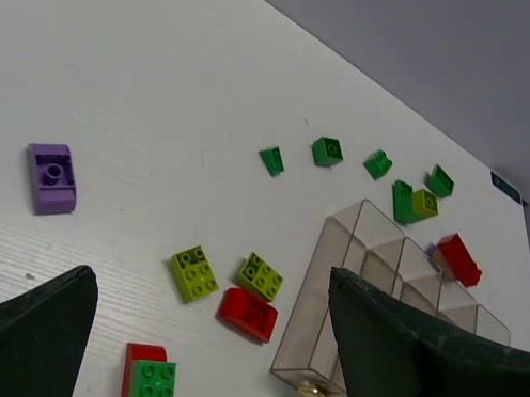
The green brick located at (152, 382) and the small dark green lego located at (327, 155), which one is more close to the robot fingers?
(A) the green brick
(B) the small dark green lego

A

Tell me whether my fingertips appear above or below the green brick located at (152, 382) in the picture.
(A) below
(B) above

B

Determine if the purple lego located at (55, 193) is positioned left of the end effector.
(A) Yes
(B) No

A

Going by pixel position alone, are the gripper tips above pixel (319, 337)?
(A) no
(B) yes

B

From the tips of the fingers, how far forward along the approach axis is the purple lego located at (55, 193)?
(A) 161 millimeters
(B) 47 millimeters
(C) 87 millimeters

A

